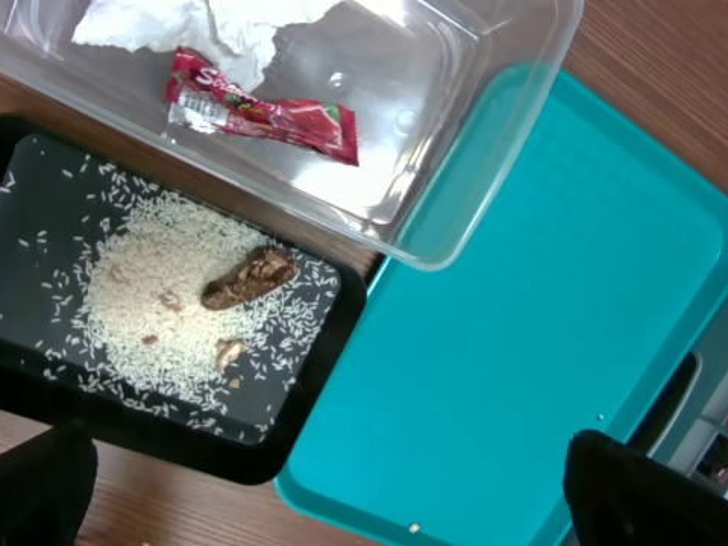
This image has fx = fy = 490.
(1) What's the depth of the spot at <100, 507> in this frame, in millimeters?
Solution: The camera is 378 millimeters from the spot at <100, 507>.
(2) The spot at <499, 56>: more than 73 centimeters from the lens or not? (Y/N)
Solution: N
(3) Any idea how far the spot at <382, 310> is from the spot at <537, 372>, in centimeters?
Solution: Straight line: 16.1 centimeters.
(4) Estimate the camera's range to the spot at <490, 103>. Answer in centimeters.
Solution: Estimated at 36.7 centimeters.
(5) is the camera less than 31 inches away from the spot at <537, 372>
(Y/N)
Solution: Y
